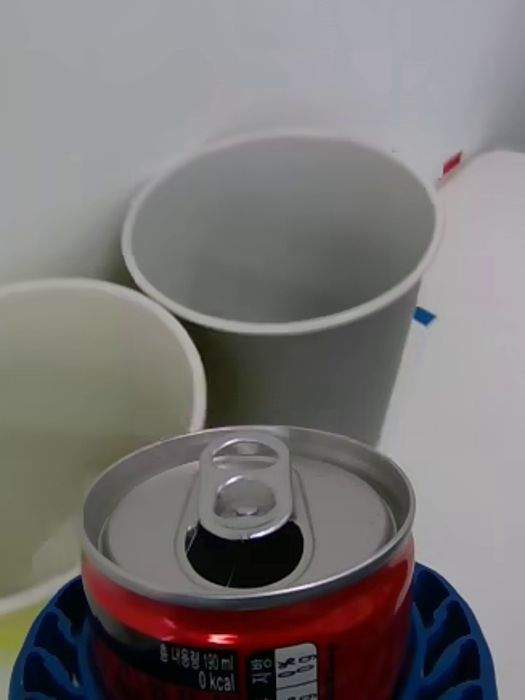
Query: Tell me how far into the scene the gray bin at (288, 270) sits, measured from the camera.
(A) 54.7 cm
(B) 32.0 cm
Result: (A)
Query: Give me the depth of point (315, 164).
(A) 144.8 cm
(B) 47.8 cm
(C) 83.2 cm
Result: (B)
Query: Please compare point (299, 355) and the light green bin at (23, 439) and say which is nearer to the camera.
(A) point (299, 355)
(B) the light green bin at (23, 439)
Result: (A)
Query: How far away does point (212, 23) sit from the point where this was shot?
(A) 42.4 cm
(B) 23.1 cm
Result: (A)
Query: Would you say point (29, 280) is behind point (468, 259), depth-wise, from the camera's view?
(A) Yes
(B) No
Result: (B)
